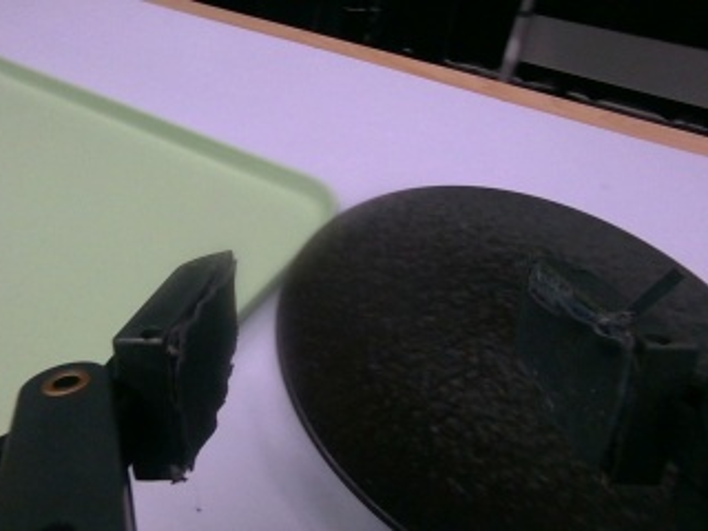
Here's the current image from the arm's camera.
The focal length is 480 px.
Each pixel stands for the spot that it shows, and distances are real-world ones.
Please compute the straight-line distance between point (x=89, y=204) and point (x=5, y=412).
about 5 inches
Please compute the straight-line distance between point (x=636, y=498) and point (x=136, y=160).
about 12 inches
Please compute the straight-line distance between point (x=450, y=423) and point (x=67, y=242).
about 8 inches
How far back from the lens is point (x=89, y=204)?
about 11 inches
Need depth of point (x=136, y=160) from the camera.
about 12 inches
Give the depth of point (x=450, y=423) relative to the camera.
about 7 inches
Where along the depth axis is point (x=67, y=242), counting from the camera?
about 10 inches
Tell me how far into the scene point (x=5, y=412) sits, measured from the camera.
about 7 inches
